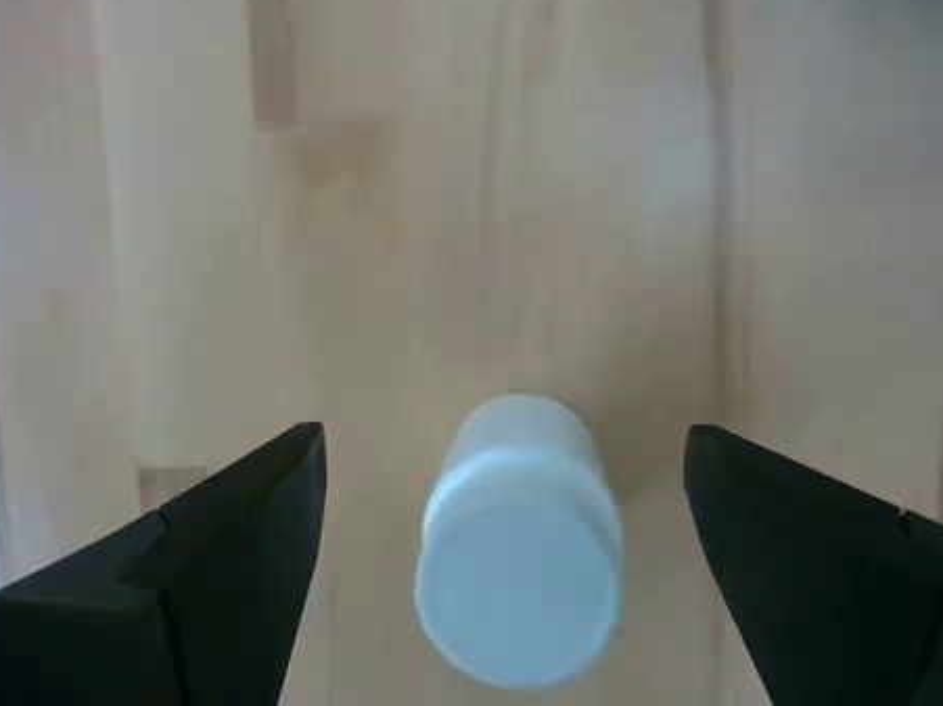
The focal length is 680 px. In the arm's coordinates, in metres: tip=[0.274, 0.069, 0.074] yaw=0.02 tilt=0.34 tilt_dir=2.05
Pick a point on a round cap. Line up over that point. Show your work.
Round cap: pixel (517, 600)
Spot straight below the gripper: (518, 425)
Gap right in the picture ≈ 0.001 m
Gap up in the picture ≈ -0.026 m
Picture right, in the arm's axes = (cos(yaw), sin(yaw)) = (cos(0.02), sin(0.02)) = (1.000, 0.020)
Picture up, in the arm's axes = (-sin(yaw), cos(yaw)) = (-0.020, 1.000)
Move = gap right * picture right + gap up * picture up = 0.001 * (1.000, 0.020) + (-0.026) * (-0.020, 1.000) = (0.002, -0.026) m
New position = tip + move = (0.274, 0.069) + (0.002, -0.026) = (0.276, 0.043) m
Distance to move = sqrt(0.002^2 + (-0.026)^2) = 0.026 m
Lined up already (within 0.02 m)? 0.026 >= 0.02, so no
